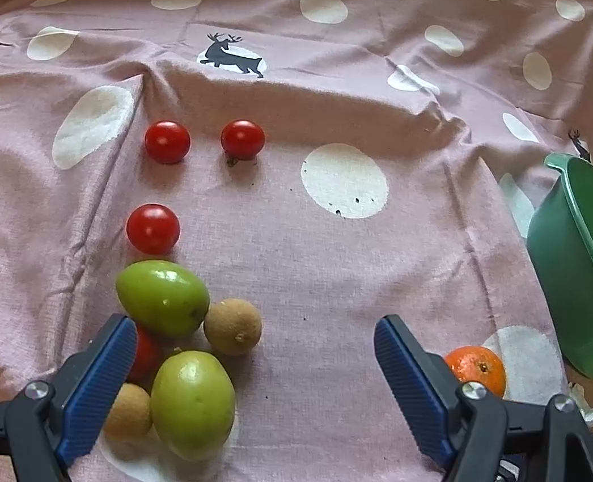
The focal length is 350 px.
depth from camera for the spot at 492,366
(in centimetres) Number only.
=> 15.5
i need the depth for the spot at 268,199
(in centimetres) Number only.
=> 21.9
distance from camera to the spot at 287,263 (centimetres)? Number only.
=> 19.6
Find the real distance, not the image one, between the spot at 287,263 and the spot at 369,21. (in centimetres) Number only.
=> 37.8
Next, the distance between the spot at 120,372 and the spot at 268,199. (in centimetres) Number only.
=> 14.8
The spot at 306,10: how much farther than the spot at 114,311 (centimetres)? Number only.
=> 22.4
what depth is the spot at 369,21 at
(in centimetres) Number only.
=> 39.4
